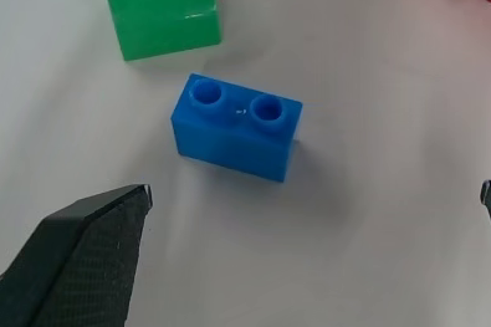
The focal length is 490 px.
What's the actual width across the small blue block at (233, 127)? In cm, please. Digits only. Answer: 3.3
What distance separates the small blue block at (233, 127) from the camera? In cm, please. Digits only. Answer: 13.3
